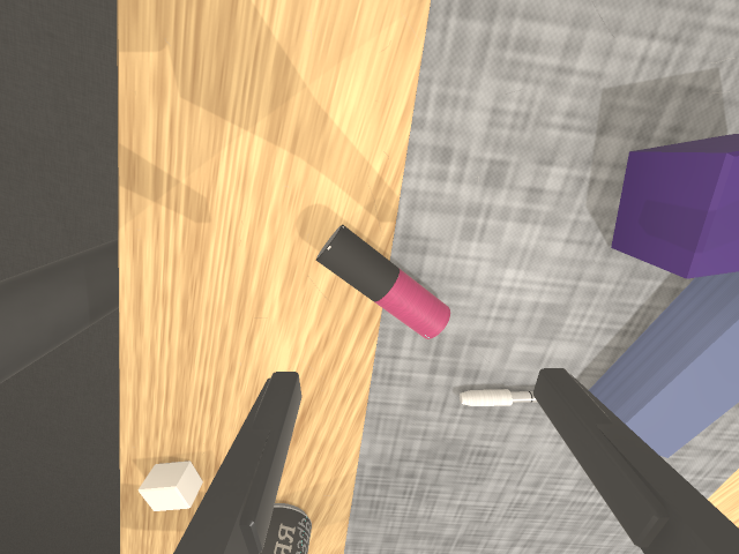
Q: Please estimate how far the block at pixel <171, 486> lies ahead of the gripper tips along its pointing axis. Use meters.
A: 0.056 meters forward.
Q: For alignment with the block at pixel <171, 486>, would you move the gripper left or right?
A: Looks like left.
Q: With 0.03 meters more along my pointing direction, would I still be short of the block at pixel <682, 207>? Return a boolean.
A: True
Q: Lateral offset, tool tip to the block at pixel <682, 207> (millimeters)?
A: 104 millimeters right, approximately.
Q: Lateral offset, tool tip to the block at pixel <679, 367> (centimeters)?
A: My estimate is 14.4 centimeters right.
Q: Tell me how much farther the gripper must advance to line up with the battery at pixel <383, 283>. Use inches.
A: 2.1 inches forward.
